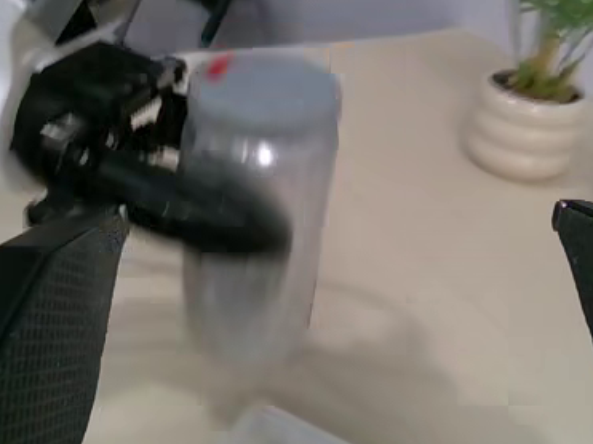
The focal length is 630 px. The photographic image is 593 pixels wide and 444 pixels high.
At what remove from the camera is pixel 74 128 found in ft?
0.683

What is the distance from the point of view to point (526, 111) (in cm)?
55.5

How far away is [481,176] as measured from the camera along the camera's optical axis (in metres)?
0.593

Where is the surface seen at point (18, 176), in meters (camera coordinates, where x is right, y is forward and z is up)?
(-0.099, 0.224, 0.017)

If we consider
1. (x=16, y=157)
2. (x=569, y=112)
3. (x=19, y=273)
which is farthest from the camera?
(x=569, y=112)

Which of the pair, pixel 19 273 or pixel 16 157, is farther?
pixel 16 157

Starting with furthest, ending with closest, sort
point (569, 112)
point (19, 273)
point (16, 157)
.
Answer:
point (569, 112)
point (16, 157)
point (19, 273)

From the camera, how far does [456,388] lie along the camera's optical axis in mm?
376

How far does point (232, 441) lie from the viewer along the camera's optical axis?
30.4 centimetres

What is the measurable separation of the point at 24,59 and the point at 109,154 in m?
0.042

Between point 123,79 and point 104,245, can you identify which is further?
point 123,79

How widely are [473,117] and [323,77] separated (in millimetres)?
404

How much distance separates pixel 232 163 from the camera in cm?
21.5

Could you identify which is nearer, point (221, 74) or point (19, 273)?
point (19, 273)

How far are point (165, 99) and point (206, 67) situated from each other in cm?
2.6

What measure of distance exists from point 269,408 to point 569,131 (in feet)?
1.312

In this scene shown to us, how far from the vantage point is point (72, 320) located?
0.080 meters

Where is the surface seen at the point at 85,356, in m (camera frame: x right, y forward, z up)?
(-0.028, 0.084, -0.018)

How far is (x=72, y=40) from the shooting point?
215mm

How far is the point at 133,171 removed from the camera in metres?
0.205

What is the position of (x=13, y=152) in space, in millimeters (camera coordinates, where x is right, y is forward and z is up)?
(-99, 219, 25)

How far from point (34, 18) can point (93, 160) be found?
0.049m
